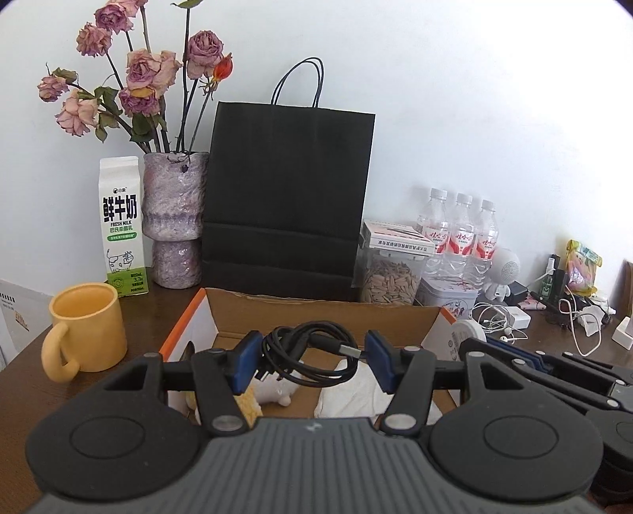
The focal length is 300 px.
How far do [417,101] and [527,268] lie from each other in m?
0.488

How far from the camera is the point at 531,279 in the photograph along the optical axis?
0.622m

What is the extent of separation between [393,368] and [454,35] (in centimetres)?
68.2

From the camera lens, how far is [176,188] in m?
0.420

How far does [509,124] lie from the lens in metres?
0.500

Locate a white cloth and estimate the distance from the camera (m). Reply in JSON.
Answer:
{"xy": [355, 392], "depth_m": 0.294}

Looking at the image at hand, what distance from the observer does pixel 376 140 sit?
0.518m

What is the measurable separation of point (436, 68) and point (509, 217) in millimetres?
368

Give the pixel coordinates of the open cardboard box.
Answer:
(316, 316)

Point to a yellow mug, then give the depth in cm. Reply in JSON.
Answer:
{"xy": [87, 324], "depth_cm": 23.9}

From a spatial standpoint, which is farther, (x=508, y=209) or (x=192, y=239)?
(x=508, y=209)

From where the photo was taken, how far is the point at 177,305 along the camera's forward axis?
17.36 inches

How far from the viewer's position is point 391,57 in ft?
1.513

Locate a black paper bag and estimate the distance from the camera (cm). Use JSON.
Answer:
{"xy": [288, 197], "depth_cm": 44.4}

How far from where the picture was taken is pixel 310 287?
487 millimetres

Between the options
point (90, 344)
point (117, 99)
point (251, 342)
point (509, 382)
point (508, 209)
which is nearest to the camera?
point (509, 382)

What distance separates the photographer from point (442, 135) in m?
0.514

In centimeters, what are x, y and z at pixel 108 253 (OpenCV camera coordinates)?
(-33.1, -1.7, 39.0)

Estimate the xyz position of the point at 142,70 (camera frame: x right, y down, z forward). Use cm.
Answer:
(-22.3, -25.0, 27.3)

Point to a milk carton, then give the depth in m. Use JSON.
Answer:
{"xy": [120, 224], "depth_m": 0.391}

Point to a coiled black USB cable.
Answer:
(300,351)

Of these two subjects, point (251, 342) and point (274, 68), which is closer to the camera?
point (251, 342)

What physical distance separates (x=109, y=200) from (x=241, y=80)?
32.3 cm
